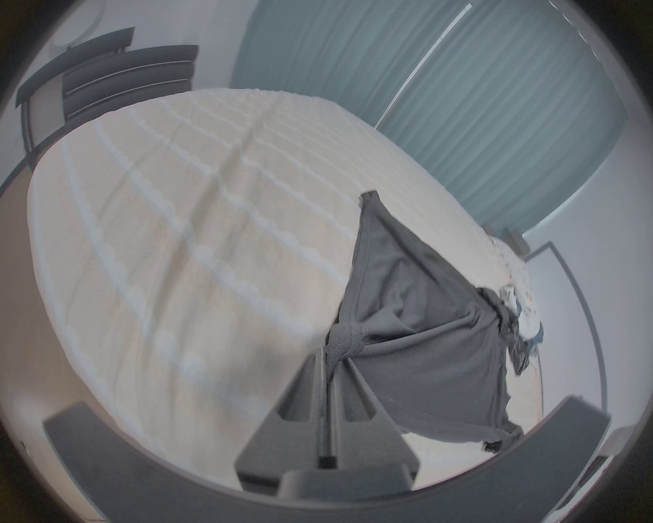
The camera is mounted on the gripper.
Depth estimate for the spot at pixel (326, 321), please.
Around 0.168 m
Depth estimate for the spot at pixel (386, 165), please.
Around 0.547 m
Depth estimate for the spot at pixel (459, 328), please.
Around 0.249 m
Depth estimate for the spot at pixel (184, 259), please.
Around 0.130 m
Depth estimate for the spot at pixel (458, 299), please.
Around 0.288 m
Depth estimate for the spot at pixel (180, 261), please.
Around 0.127 m
